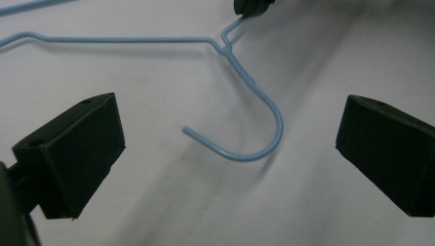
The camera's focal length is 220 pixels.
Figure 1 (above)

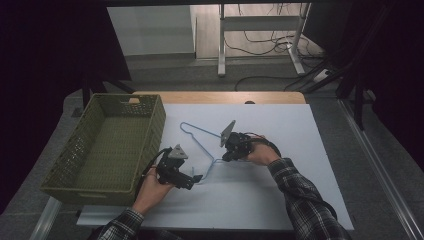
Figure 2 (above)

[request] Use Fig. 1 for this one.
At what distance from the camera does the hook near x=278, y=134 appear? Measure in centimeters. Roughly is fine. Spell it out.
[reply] sixteen centimetres
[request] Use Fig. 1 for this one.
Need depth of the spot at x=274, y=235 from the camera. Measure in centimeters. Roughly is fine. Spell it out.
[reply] thirteen centimetres
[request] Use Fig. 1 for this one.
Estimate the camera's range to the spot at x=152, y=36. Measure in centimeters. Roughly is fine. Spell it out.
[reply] eighteen centimetres
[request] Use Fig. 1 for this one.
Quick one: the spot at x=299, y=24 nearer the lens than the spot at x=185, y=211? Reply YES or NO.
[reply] NO
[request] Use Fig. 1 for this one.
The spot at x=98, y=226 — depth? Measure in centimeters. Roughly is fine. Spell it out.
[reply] thirteen centimetres
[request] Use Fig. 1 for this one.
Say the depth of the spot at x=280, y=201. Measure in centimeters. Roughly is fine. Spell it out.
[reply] fourteen centimetres
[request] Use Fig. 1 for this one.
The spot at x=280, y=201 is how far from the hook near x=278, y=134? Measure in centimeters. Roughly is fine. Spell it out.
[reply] five centimetres
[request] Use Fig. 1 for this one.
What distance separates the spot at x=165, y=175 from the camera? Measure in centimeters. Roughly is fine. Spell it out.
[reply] fourteen centimetres
